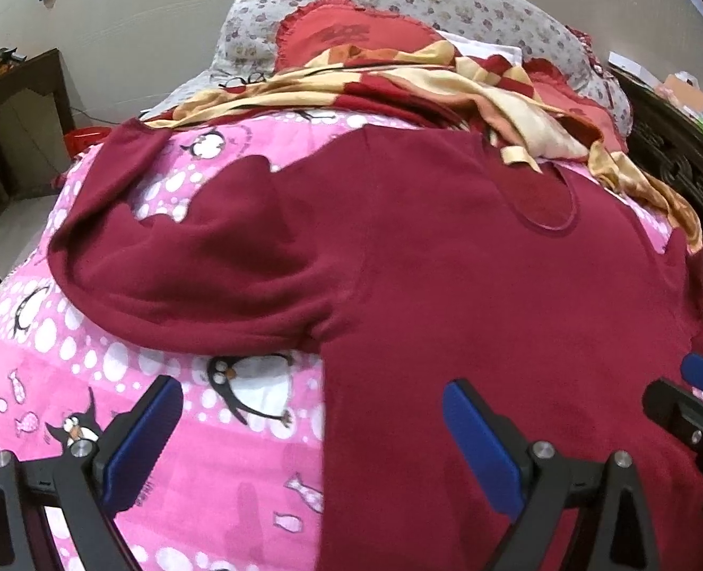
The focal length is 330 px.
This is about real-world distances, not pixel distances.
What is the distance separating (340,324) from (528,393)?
0.126 m

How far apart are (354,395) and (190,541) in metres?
0.117

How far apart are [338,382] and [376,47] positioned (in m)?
0.636

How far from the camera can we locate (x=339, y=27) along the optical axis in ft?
1.768

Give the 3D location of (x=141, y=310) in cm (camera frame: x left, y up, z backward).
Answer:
(11.8, -1.5, -15.7)

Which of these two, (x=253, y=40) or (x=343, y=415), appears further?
(x=253, y=40)

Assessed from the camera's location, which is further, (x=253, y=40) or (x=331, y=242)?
(x=253, y=40)

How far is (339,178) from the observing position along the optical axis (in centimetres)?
22.9

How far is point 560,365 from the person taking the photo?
0.182 metres

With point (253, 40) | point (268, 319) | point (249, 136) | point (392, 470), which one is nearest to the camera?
point (392, 470)

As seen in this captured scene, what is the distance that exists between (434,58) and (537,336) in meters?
0.448

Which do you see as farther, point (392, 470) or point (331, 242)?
point (331, 242)

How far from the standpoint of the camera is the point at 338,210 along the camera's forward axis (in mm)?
224

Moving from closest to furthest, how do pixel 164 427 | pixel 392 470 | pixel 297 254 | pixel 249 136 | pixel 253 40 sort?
1. pixel 164 427
2. pixel 392 470
3. pixel 297 254
4. pixel 249 136
5. pixel 253 40

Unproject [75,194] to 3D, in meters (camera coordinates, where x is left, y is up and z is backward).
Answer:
(0.300, 0.103, -0.252)

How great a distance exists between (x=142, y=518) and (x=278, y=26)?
937mm

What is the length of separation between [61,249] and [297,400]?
0.639ft

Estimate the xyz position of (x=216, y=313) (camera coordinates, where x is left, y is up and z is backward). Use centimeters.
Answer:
(7.4, -1.5, -16.8)

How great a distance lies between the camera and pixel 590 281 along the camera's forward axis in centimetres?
21.3

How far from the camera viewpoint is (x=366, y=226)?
21.8 centimetres

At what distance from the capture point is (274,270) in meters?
0.186

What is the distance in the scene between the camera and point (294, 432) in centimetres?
15.8

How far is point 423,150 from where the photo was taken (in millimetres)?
250
